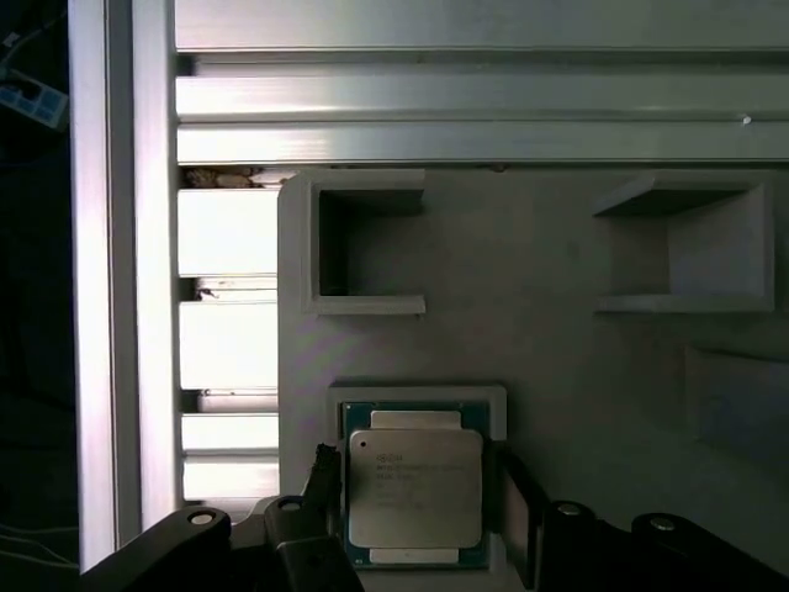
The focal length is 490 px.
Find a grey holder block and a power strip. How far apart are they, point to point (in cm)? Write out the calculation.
Grey holder block: pixel (338, 200), depth ≈ 14.1 cm
Power strip: pixel (47, 110), depth ≈ 97.6 cm
Offset across the image ≈ 77.2 cm
Depth offset = 97.6 - 14.1 = 83.5 cm
Distance = √(offset across the image² + depth offset²) = √(77.2² + 83.5²) = 113.7 cm
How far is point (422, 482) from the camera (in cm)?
15.3
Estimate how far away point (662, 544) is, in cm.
9.1
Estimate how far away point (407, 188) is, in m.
0.130
